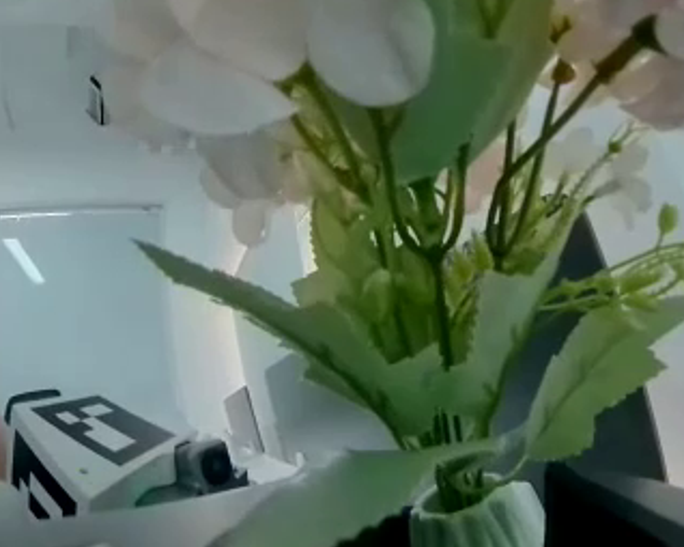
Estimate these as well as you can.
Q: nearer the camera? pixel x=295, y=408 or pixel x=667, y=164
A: Pixel x=667, y=164
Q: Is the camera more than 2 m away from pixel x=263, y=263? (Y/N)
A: N
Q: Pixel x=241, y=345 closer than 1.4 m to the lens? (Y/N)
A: N
